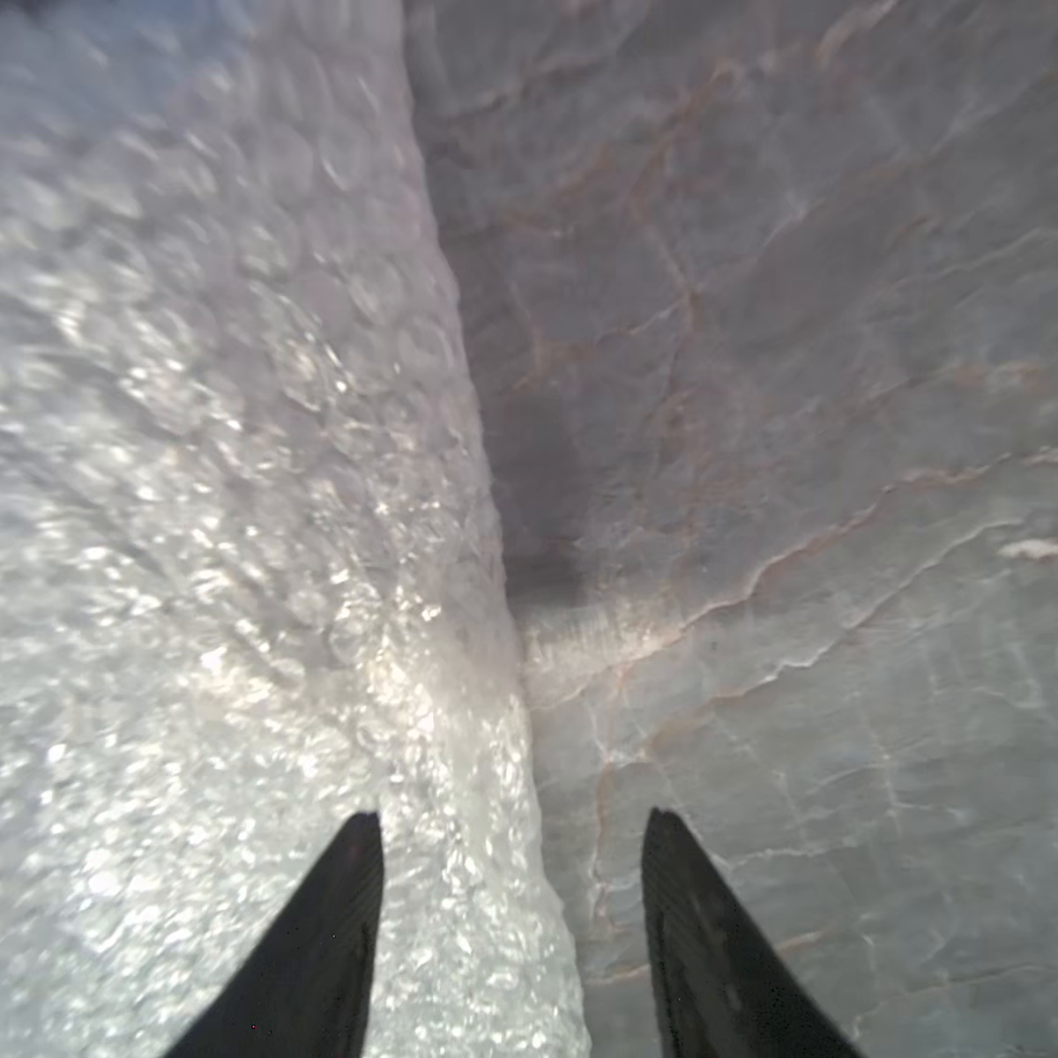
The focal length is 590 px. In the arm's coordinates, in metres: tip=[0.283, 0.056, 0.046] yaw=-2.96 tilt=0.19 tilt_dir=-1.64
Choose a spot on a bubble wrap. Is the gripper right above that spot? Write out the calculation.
Bubble wrap: at (83, 614)
Where the gripper would land: (504, 712)
Gap right in the picture ≈ -0.084 m
Gap up in the picture ≈ 0.024 m
Picture right, in the arm's axes = (cos(yaw), sin(yaw)) = (cos(-2.96), sin(-2.96)) = (-0.984, -0.181)
Picture up, in the arm's axes = (-sin(yaw), cos(yaw)) = (0.181, -0.984)
Move = gap right * picture right + gap up * picture up = -0.084 * (-0.984, -0.181) + 0.024 * (0.181, -0.984) = (0.087, -0.008) m
Target = tip + move = (0.283, 0.056) + (0.087, -0.008) = (0.370, 0.048) m
Distance to move = sqrt(0.087^2 + (-0.008)^2) = 0.087 m
Lined up (within 0.02 m)? 0.087 >= 0.02, so no
